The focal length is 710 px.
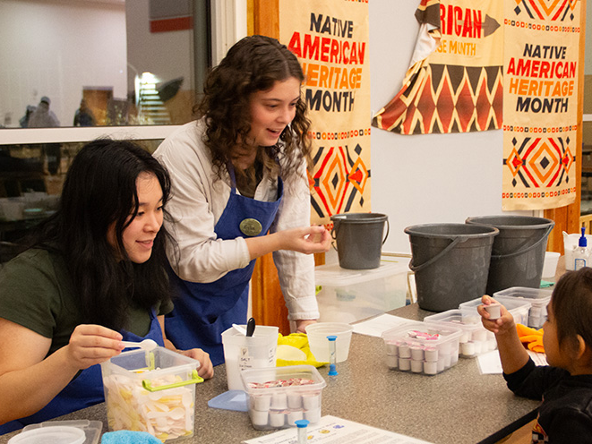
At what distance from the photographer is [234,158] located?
2184mm

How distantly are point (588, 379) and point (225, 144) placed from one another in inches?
47.0

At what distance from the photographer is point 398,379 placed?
5.76ft

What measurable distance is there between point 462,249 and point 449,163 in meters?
2.19

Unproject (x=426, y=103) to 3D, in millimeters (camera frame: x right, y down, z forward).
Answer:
(764, -694, 4097)

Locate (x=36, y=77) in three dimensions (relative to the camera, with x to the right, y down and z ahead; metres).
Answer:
(-0.96, -0.54, 2.68)

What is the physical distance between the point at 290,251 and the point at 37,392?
41.9 inches

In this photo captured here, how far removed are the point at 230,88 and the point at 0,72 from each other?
1.00 m

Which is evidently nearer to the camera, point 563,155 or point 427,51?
point 427,51

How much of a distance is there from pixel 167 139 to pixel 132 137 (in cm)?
80

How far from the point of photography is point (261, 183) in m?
2.26

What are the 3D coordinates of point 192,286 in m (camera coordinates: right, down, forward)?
(-0.32, 0.20, 2.21)

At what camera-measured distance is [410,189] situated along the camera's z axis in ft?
13.7

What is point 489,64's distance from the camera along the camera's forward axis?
449cm

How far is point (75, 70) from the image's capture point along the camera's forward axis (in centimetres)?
280

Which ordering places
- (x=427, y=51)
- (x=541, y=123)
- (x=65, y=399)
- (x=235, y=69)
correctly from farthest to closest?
(x=541, y=123), (x=427, y=51), (x=235, y=69), (x=65, y=399)

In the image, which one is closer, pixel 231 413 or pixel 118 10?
pixel 231 413

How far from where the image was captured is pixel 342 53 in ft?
11.5

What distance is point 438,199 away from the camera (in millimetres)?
4391

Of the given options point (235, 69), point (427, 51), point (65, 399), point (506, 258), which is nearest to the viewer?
point (65, 399)

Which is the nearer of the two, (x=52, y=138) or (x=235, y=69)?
(x=235, y=69)

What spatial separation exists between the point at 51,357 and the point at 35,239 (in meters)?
0.33

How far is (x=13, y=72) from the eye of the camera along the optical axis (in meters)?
2.61
